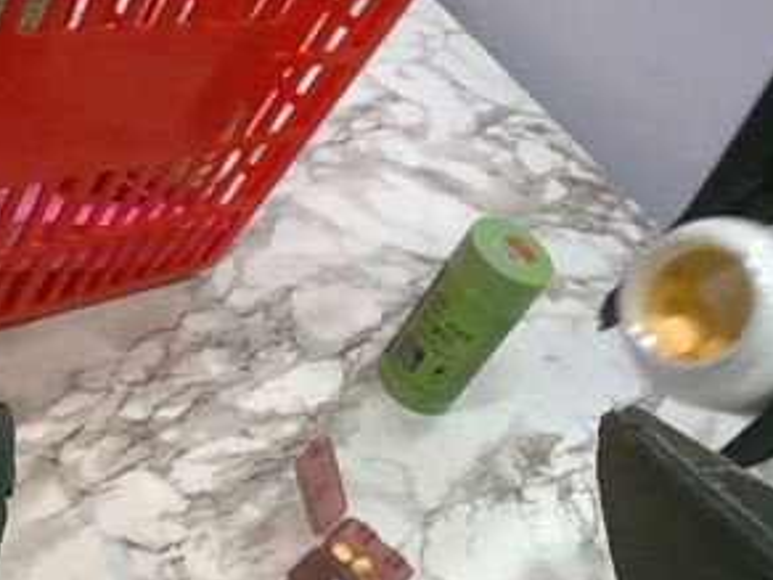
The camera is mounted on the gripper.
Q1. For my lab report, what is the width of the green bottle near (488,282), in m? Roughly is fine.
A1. 0.05 meters.

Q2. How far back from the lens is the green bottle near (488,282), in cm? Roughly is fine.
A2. 52 centimeters.

